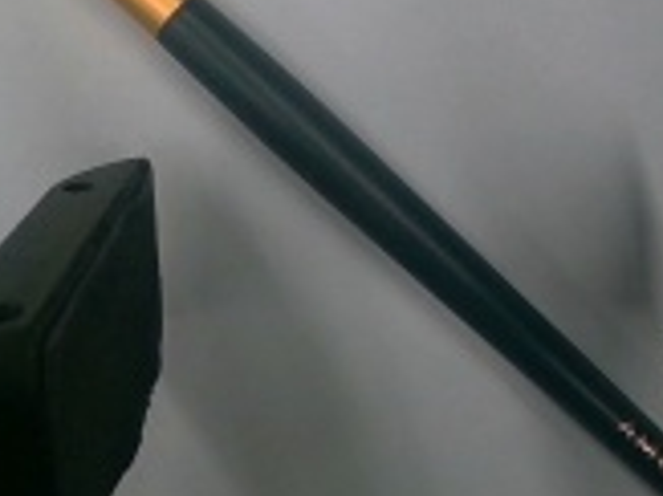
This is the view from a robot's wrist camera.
I need to know which is nearer the camera, the spot at pixel (193, 140) or the spot at pixel (119, 335).
the spot at pixel (119, 335)
Looking at this photo, what's the depth of the spot at pixel (18, 274), in mm?
approx. 71mm
Tell me the distance from the viewpoint to the spot at pixel (201, 10). [mm]
approx. 98mm
